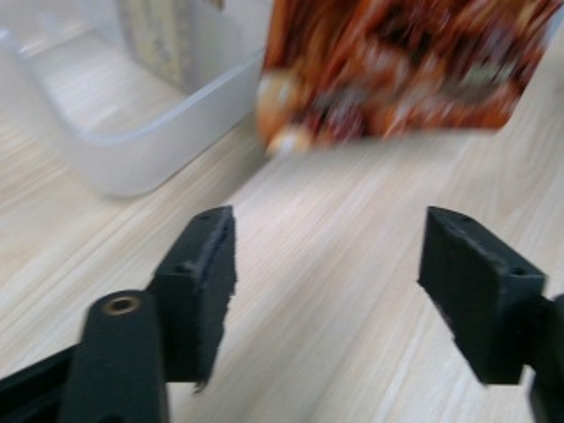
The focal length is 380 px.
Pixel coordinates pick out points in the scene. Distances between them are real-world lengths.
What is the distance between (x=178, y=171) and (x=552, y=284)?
0.678ft

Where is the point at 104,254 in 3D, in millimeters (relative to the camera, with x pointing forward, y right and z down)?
(172, -78, 19)

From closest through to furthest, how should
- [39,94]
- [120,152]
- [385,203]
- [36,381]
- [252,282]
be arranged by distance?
[36,381] < [39,94] < [120,152] < [252,282] < [385,203]

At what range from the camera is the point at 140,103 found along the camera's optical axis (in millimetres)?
223

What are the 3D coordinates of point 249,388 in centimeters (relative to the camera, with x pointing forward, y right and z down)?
(15.1, -1.3, 7.0)

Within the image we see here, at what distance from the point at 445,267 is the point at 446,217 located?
1.2 cm

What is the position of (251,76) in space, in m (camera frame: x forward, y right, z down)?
(0.193, -0.015, -0.068)

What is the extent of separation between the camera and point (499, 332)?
7.1 centimetres

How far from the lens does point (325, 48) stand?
147 millimetres

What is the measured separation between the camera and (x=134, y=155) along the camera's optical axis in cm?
15.6

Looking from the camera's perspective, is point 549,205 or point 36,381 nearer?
point 36,381

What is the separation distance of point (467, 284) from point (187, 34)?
0.593 ft

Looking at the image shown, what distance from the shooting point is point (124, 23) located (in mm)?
224

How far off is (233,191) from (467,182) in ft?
0.464

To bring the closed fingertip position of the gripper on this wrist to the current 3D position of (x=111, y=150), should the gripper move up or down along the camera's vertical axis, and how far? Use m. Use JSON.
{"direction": "up", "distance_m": 0.030}

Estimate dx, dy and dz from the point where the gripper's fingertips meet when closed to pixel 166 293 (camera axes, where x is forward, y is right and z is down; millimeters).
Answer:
(-41, -35, 8)

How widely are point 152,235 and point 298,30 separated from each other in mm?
110

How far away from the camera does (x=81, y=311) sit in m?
0.158

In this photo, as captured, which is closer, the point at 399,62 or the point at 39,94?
the point at 39,94

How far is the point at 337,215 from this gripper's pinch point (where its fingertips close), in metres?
0.090

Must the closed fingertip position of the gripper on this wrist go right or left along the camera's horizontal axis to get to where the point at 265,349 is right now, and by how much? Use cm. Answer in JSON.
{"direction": "left", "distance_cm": 2.1}

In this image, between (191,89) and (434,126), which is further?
(191,89)

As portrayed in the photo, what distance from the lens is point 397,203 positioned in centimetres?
21.2

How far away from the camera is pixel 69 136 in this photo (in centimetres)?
14.3

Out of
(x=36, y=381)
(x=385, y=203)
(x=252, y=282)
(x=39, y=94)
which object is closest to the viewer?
(x=36, y=381)

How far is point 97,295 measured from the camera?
162 millimetres

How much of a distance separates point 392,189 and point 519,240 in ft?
0.252
